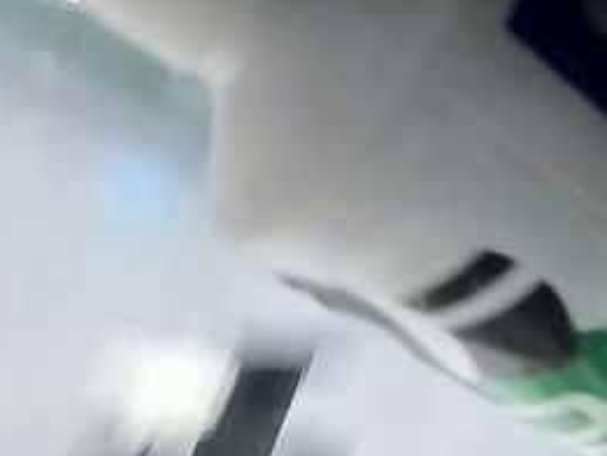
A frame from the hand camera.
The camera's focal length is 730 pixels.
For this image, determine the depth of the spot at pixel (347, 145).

It's 0.073 m away.

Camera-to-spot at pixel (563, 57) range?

Looks like 0.071 m.

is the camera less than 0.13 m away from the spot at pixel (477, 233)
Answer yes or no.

yes

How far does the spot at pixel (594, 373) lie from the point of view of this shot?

I'd say 0.087 m.

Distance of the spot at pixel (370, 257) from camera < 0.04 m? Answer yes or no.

no

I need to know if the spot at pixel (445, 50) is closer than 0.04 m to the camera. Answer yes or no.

no

